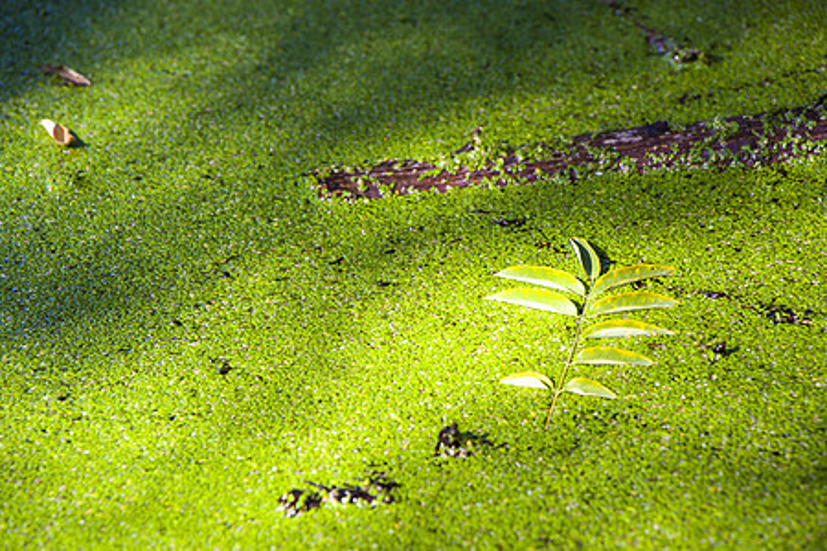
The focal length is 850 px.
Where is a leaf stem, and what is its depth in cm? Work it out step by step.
Location: (568, 360)
Edge pixels: (546, 428), (590, 287)
Size in the image = √((590 - 546)² + (428 - 287)²) = 148 px
Real size ≈ 11.5 cm
Distance from the camera = focal length × real size / size in the image = 850 × 11.5 / 148 = 66.0 cm
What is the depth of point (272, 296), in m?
0.746
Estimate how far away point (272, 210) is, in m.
0.827
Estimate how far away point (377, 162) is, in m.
0.864
